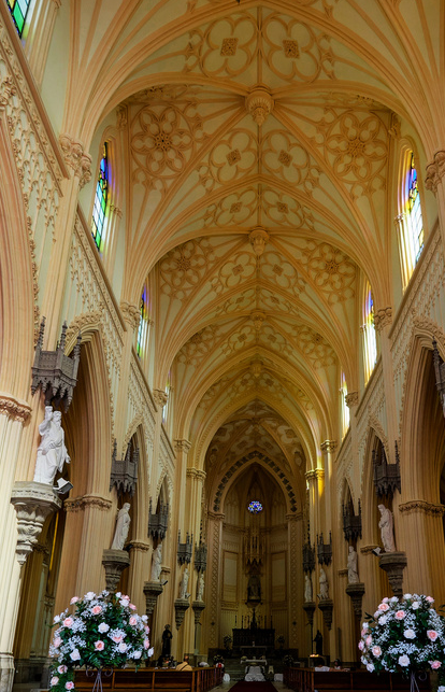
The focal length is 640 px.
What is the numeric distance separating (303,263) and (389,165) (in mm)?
6054

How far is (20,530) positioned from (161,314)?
15.9 meters

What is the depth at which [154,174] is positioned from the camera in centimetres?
2093

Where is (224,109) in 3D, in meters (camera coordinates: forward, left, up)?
(20.41, -0.08, 7.05)

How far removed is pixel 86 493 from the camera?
16.1m

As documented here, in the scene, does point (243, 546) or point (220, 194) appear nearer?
point (220, 194)

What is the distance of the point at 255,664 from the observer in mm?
29221

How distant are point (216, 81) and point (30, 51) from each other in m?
7.02

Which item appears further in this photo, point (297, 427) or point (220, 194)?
point (297, 427)

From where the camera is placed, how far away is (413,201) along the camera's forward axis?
60.2 ft

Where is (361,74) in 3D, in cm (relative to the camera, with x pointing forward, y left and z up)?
(1736, -362, 690)

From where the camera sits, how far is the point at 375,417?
20209 mm

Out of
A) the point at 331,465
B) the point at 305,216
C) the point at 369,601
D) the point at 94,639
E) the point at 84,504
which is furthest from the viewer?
the point at 331,465

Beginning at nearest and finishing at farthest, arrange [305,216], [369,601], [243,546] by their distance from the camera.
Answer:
[369,601] < [305,216] < [243,546]

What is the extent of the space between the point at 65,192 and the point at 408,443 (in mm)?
10174

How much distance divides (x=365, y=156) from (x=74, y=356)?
460 inches

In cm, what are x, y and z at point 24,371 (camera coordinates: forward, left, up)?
(1162, 355, -50)

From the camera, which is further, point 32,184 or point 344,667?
point 344,667

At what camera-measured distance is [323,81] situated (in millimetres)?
18407

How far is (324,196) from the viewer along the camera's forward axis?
21624 millimetres

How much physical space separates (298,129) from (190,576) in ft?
65.5

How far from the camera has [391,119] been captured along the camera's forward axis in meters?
19.6

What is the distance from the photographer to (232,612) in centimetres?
3975
